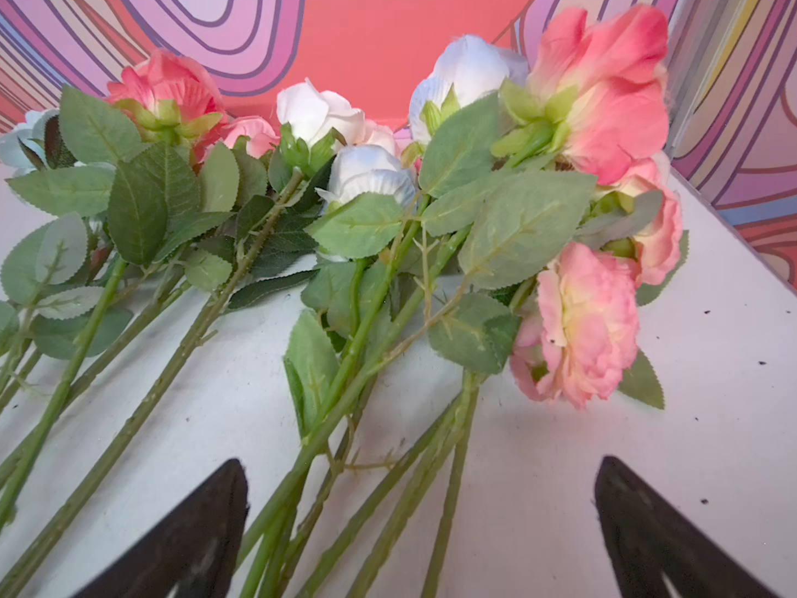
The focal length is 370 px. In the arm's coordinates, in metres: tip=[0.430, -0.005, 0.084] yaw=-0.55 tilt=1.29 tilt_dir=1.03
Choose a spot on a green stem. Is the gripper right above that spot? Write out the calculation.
Green stem: at (6, 509)
Where the gripper would land: (415, 551)
Gap right in the picture ≈ -0.166 m
Gap up in the picture ≈ 0.014 m
Picture right, in the arm's axes = (cos(yaw), sin(yaw)) = (cos(-0.55), sin(-0.55)) = (0.853, -0.523)
Picture up, in the arm's axes = (-sin(yaw), cos(yaw)) = (0.523, 0.853)
Move = gap right × picture right + gap up × picture up = -0.166 × (0.853, -0.523) + 0.014 × (0.523, 0.853) = (-0.134, 0.099) m
Target = tip + move = (0.430, -0.005) + (-0.134, 0.099) = (0.296, 0.094) m
Distance to move = √((-0.134)² + 0.099²) = 0.167 m
Lined up (within 0.02 m)? 0.167 ≥ 0.02, so no
